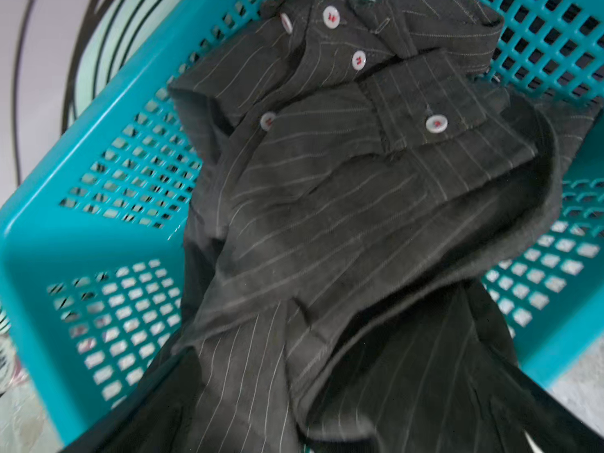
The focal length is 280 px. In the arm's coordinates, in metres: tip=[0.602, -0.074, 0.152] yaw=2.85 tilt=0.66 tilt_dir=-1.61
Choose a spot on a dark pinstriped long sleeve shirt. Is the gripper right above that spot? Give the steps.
Dark pinstriped long sleeve shirt: at (355, 195)
Going straight down, the gripper lands at: (348, 325)
Error right in the image ≈ 0.004 m
Error up in the image ≈ 0.063 m
Image right, in the arm's axes = (cos(yaw), sin(yaw)) = (cos(2.85), sin(2.85)) = (-0.958, 0.287)
Image up, in the arm's axes = (-sin(yaw), cos(yaw)) = (-0.287, -0.958)
Move = error right · image right + error up · image up = 0.004 · (-0.958, 0.287) + 0.063 · (-0.287, -0.958) = (-0.022, -0.059) m
New position = tip + move = (0.602, -0.074) + (-0.022, -0.059) = (0.580, -0.133) m
Length of the move = √((-0.022)² + (-0.059)²) = 0.063 m
Lined up (within 0.02 m)? 0.063 ≥ 0.02, so no
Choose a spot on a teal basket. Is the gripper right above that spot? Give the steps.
Teal basket: at (58, 233)
Going straight down, the gripper lands at: (348, 325)
Error right in the image ≈ -0.204 m
Error up in the image ≈ 0.047 m
Image right, in the arm's axes = (cos(yaw), sin(yaw)) = (cos(2.85), sin(2.85)) = (-0.958, 0.287)
Image up, in the arm's axes = (-sin(yaw), cos(yaw)) = (-0.287, -0.958)
Move = error right · image right + error up · image up = -0.204 · (-0.958, 0.287) + 0.047 · (-0.287, -0.958) = (0.182, -0.104) m
New position = tip + move = (0.602, -0.074) + (0.182, -0.104) = (0.784, -0.178) m
Length of the move = √(0.182² + (-0.104)²) = 0.210 m
Lined up (within 0.02 m)? 0.210 ≥ 0.02, so no
